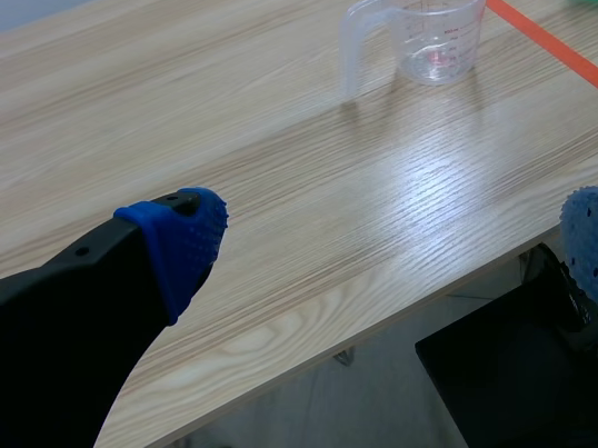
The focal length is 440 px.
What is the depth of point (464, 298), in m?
1.033
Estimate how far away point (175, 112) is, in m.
0.433
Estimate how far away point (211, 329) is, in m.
0.296
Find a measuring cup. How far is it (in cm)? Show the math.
Position in the image: (430, 15)
Opposite edges: (340, 33), (483, 11)
Apparent size = √((483 − 340)² + (33 − 11)²) = 145 px
Actual size ≈ 11.7 cm
Depth = focal length × actual size ÷ apparent size = 440 × 11.7 ÷ 145 = 35.5 cm
